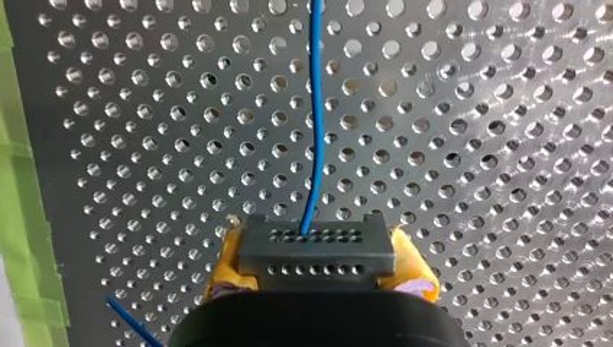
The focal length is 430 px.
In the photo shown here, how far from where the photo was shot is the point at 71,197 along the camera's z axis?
0.29 metres

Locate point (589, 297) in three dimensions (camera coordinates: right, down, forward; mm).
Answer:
(180, 72, 280)

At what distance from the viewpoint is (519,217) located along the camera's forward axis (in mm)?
261

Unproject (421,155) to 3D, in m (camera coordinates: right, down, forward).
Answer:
(0.066, -0.018, 0.255)

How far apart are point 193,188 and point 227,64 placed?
0.08 m

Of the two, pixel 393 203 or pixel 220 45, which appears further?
pixel 393 203

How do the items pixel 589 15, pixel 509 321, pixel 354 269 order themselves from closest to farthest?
1. pixel 354 269
2. pixel 589 15
3. pixel 509 321

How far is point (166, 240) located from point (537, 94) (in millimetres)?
243

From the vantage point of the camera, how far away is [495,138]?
0.24m

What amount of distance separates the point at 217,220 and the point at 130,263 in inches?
3.09

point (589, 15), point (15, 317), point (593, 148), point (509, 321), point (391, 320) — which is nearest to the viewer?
point (391, 320)

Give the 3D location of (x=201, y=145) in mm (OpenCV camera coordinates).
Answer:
(-65, -24, 263)

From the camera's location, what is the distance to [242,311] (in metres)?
0.08

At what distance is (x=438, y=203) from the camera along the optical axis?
263mm

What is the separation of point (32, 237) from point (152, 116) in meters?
0.14

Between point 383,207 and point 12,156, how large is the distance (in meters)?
0.24

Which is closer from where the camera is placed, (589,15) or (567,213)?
(589,15)

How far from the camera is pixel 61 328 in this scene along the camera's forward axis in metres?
0.35

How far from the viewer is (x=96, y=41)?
24.4cm

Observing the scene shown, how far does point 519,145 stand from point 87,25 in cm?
24.7

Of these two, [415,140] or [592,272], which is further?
[592,272]

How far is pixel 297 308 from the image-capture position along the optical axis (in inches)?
3.21

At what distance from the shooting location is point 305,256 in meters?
0.11
